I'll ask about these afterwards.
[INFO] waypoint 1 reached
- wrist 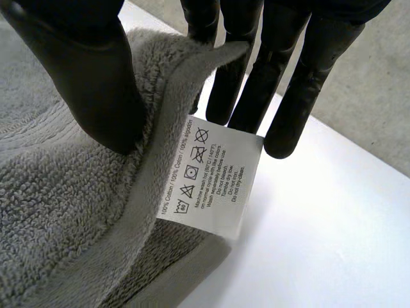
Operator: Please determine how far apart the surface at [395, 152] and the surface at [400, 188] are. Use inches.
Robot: 3.4 inches.
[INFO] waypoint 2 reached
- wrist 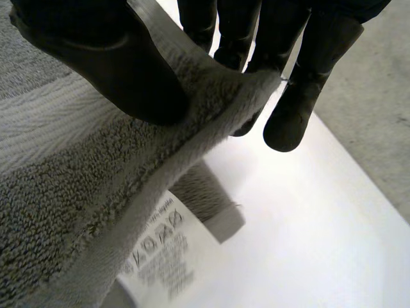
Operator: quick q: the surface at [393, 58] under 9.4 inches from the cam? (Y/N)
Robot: N.
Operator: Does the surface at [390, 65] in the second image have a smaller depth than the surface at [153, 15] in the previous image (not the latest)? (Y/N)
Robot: Y.
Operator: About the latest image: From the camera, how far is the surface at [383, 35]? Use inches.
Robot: 17.1 inches.
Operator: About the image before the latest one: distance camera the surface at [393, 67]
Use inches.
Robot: 17.7 inches.
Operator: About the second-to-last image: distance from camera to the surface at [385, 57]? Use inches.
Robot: 17.7 inches.
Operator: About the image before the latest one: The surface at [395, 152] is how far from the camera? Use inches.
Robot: 19.4 inches.
